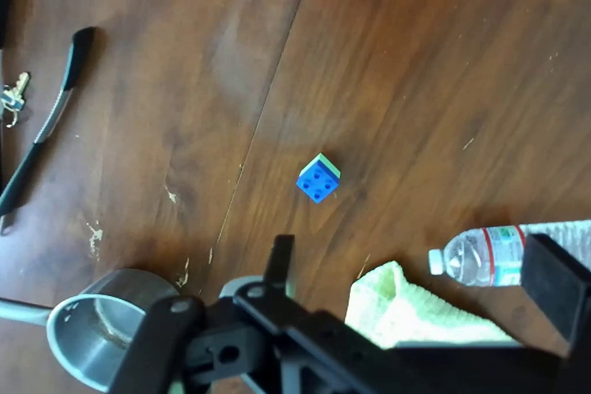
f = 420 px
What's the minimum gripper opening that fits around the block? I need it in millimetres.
around 44 mm

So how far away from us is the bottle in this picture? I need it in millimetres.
around 439 mm

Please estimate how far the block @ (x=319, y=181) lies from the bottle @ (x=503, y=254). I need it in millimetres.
around 206 mm

